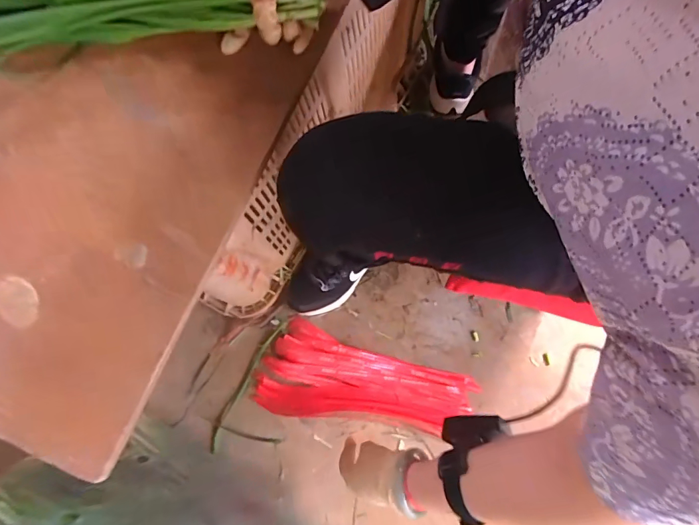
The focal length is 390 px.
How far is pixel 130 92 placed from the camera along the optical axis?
0.38 metres

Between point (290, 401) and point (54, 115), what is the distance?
1.743ft

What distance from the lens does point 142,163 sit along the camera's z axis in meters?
0.36

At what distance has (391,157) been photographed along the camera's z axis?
364mm

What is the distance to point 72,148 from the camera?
0.38m

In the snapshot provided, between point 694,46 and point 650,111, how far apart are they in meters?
0.03

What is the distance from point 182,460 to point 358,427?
0.29m

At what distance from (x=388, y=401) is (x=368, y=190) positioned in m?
0.46

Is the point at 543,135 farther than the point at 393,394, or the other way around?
the point at 393,394

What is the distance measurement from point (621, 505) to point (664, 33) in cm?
27.0

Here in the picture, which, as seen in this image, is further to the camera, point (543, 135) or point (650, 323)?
point (543, 135)

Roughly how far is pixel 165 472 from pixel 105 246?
1.178 feet

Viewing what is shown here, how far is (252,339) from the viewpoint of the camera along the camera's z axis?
71.1 centimetres

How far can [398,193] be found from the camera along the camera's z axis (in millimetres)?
362

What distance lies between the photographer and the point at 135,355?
34.8cm

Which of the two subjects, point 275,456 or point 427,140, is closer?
point 427,140

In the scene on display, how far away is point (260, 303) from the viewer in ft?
2.36

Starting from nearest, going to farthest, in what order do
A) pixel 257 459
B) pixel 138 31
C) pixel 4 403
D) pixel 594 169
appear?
pixel 594 169 → pixel 4 403 → pixel 138 31 → pixel 257 459

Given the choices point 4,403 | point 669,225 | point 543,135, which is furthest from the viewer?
point 4,403

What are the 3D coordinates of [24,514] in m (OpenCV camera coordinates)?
(-0.345, 0.267, 0.416)

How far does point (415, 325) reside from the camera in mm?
726

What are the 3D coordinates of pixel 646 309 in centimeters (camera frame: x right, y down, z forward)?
(14.2, 2.2, 18.9)

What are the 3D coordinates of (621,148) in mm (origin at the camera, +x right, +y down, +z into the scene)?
(131, -55, 190)
